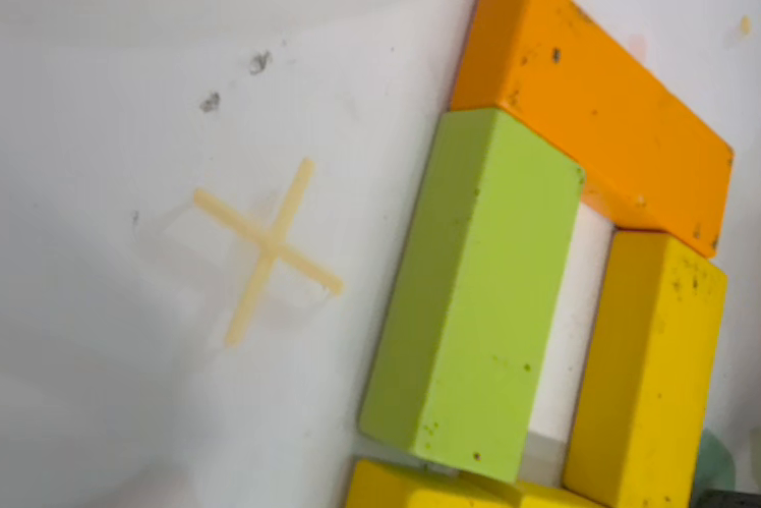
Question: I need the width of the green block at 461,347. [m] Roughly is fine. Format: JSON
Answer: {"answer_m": 0.03}

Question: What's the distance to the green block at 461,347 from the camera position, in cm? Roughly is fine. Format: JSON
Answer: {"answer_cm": 12}

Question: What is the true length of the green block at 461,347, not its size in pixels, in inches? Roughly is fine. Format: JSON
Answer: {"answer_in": 2}

